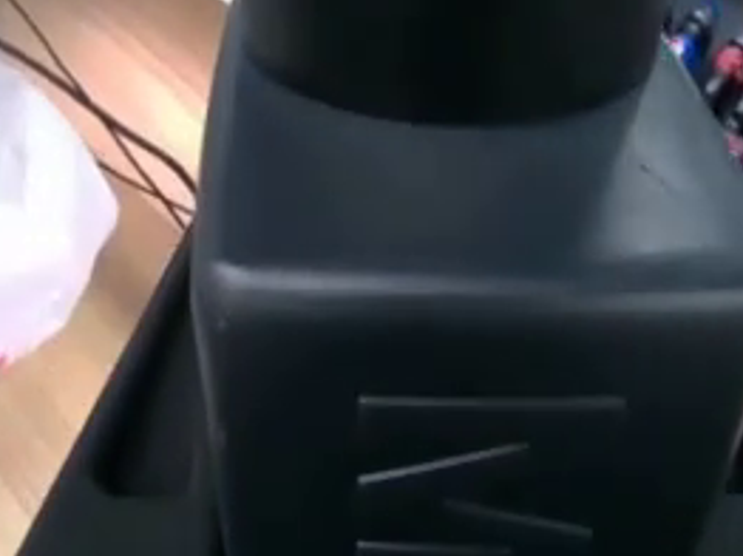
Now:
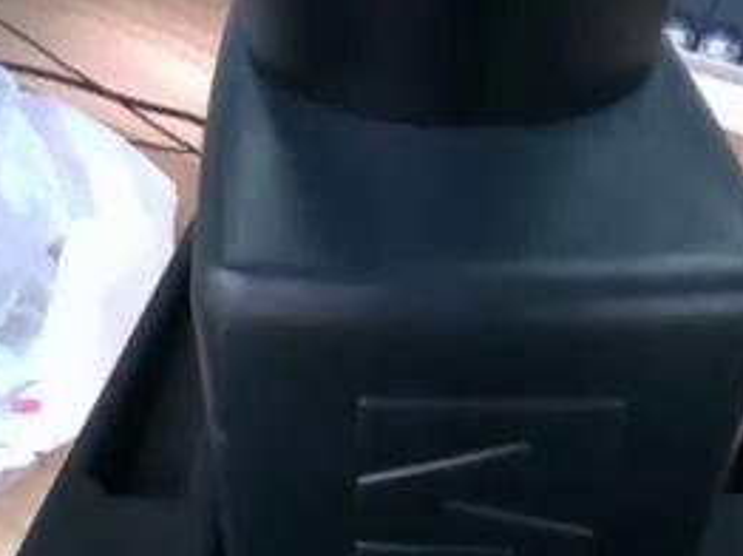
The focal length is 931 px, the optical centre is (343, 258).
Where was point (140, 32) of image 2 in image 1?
[144, 59]
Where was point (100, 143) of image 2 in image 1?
[56, 137]
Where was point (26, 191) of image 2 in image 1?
out of view
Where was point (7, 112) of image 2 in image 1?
out of view
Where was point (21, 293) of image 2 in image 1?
out of view
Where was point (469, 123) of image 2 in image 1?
on the gripper
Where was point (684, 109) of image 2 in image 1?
on the gripper
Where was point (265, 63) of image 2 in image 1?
on the gripper
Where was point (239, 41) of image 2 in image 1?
on the gripper
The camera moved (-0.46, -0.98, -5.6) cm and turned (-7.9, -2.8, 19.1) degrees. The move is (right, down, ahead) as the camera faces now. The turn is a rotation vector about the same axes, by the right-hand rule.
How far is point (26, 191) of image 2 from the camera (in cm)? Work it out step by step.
Match in image 1: out of view, so can't triangulate
Depth: about 41.8 cm
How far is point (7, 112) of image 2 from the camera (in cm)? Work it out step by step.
Match in image 1: out of view, so can't triangulate
Depth: about 45.6 cm
